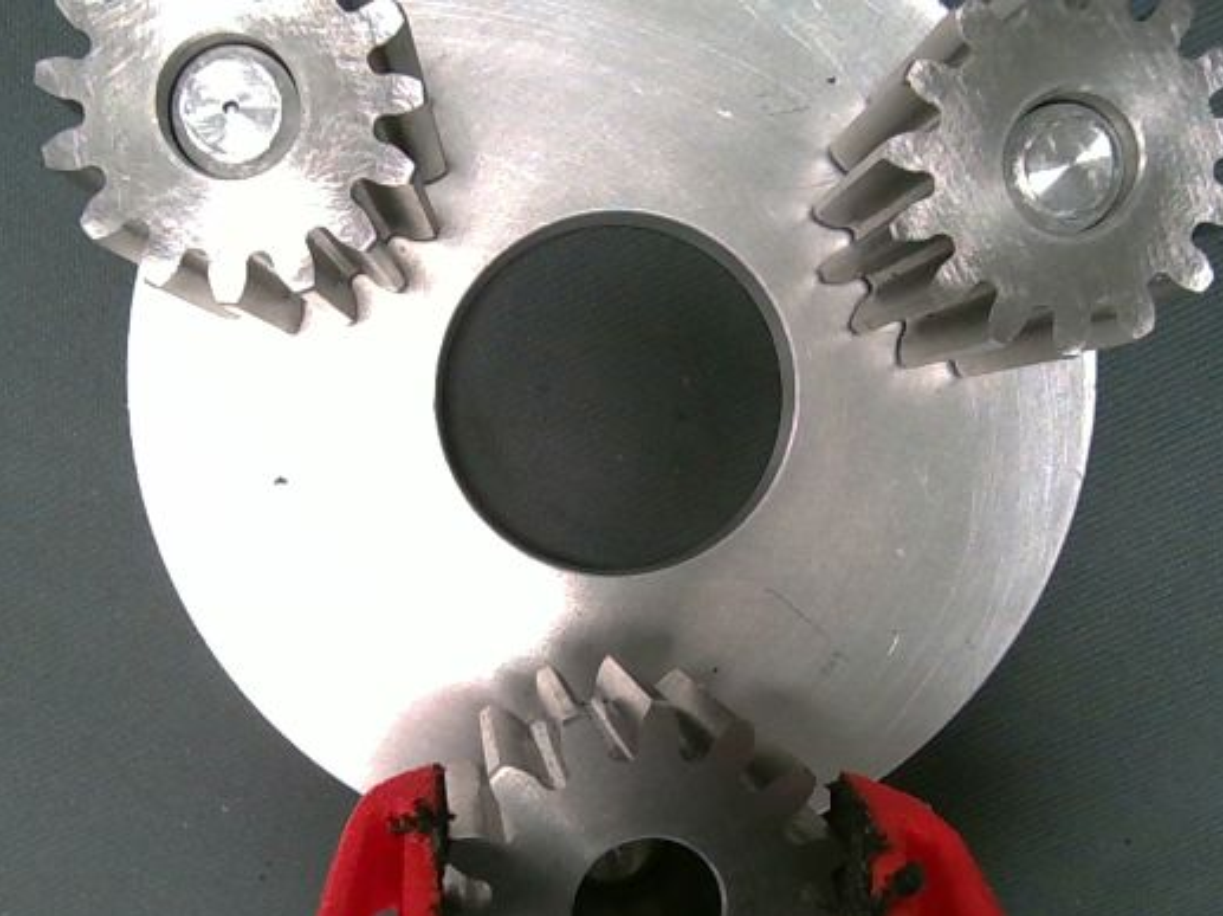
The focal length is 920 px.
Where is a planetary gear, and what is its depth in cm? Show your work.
Pixel: (639, 803)
Edge pixels: (456, 892), (831, 870)
Apparent size = √((831 - 456)² + (892 - 870)²) = 376 px
Real size ≈ 3.7 cm
Depth = focal length · real size / apparent size = 920 · 3.7 / 376 = 9.1 cm
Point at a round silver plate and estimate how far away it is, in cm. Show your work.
Pixel: (367, 609)
Edge pixels: (131, 398), (1094, 383)
Apparent size = √((1094 - 131)² + (398 - 383)²) = 963 px
Real size ≈ 13.3 cm
Depth = focal length · real size / apparent size = 920 · 13.3 / 963 = 12.7 cm
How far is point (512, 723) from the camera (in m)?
0.105
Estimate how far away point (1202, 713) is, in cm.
14.1
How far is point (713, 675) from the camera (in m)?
0.132
